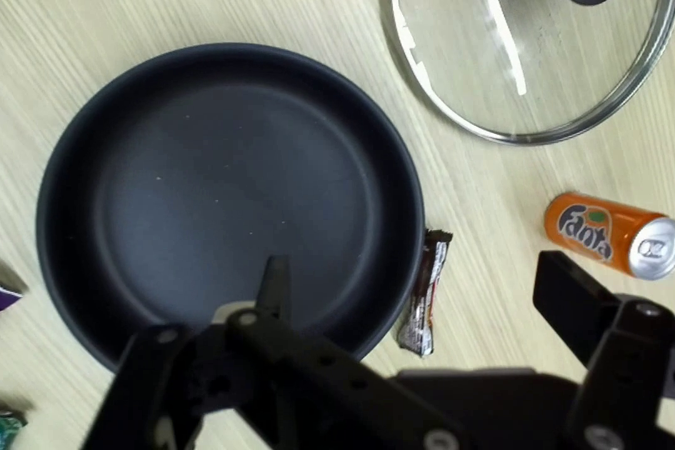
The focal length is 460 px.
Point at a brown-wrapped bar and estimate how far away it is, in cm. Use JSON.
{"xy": [425, 300], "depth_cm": 42.1}
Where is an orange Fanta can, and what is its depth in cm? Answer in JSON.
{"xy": [585, 227], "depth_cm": 40.2}
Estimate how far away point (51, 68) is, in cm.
33.4
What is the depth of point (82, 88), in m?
0.341
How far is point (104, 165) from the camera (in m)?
0.351
